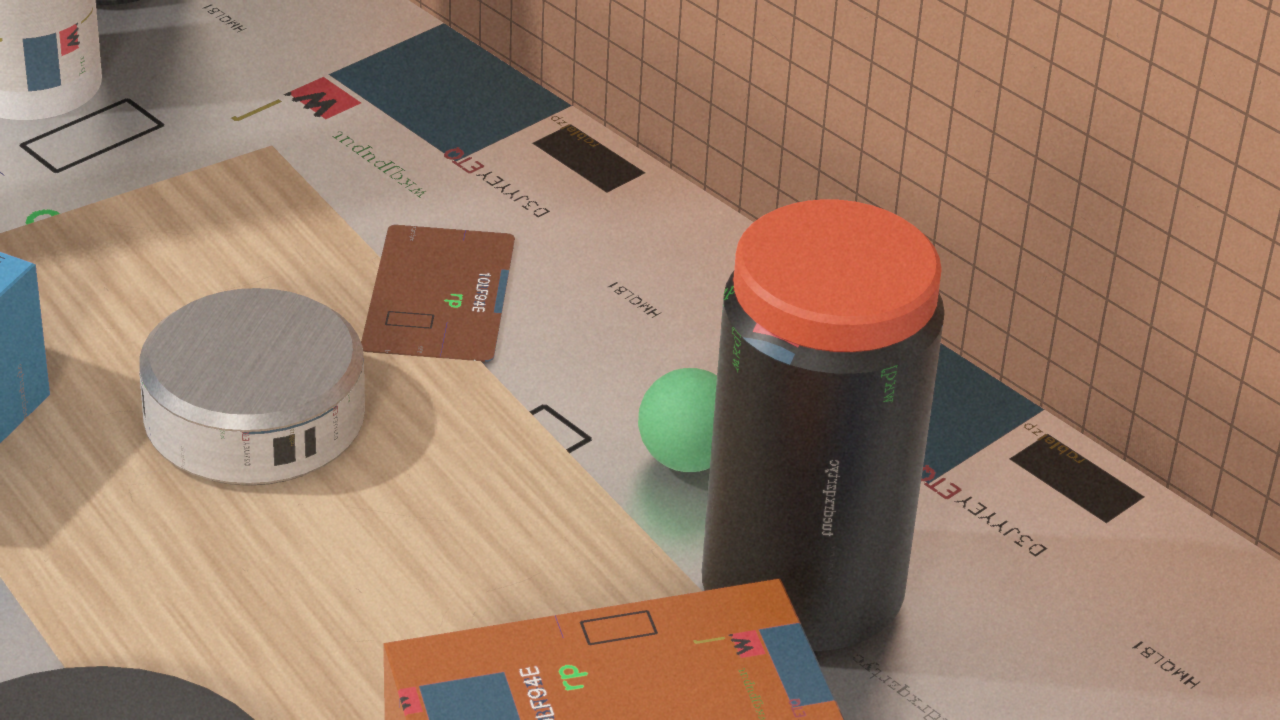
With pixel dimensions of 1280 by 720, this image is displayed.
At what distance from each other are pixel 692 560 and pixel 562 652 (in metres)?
0.149

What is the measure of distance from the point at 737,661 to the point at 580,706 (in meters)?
0.055

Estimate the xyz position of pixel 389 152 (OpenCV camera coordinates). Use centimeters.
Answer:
(-11.0, -9.1, 126.0)

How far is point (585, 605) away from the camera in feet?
3.415

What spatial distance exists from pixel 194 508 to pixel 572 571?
0.145m

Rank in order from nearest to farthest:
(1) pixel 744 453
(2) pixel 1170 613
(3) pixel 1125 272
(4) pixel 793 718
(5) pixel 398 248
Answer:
(4) pixel 793 718 → (1) pixel 744 453 → (2) pixel 1170 613 → (5) pixel 398 248 → (3) pixel 1125 272

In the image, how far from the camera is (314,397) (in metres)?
1.071

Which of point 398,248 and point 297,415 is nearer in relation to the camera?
point 297,415

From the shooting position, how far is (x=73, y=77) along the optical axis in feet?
4.150

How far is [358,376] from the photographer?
1088mm

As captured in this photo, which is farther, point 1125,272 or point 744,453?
point 1125,272

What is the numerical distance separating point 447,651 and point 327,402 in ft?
0.587

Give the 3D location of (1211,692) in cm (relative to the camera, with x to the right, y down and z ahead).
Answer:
(20.4, 11.9, 102.2)

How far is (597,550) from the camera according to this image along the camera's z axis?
1064 millimetres

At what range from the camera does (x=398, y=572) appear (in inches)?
41.34

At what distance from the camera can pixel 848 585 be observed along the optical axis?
1.002 m

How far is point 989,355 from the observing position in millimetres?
1536
